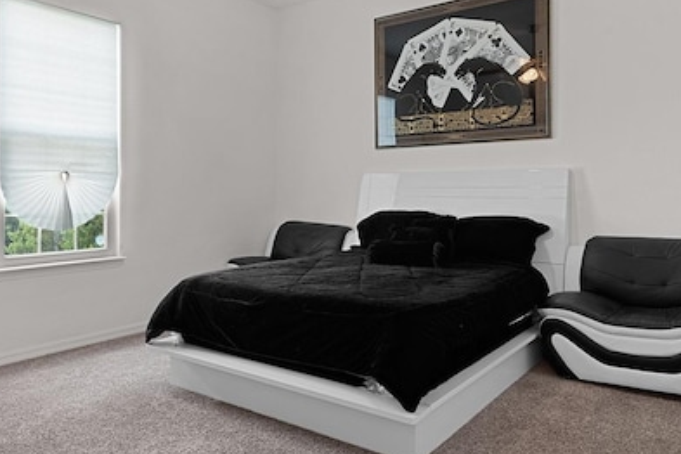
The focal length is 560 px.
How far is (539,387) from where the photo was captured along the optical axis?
3256 millimetres

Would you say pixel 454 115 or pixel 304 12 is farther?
pixel 304 12

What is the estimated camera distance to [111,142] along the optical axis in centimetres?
417

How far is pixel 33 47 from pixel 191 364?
2.43 metres

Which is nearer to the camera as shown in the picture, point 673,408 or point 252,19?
point 673,408

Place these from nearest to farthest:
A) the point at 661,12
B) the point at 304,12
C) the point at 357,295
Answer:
the point at 357,295 < the point at 661,12 < the point at 304,12

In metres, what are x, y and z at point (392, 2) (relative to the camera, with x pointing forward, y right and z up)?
(4.90, 0.45, 1.97)

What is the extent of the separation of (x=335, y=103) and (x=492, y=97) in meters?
1.52

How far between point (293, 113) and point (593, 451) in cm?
403

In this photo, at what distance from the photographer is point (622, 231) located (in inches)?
157

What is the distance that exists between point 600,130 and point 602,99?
217mm

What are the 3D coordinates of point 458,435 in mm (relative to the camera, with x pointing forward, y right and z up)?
(2584, 522, -932)

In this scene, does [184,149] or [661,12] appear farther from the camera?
[184,149]

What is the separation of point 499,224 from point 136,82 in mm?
2966

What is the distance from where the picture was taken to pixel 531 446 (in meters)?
2.51

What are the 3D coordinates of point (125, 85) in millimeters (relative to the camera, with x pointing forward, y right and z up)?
(4254, -1682, 1106)

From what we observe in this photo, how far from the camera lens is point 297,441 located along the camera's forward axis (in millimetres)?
2506

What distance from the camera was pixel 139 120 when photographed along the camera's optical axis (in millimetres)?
4349

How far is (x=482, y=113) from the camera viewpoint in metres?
4.48

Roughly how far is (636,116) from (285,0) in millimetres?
3280

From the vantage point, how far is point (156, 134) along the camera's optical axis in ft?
14.7

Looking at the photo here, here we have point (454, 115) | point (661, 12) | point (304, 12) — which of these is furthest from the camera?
point (304, 12)

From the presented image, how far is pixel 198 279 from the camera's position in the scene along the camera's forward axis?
3064 mm
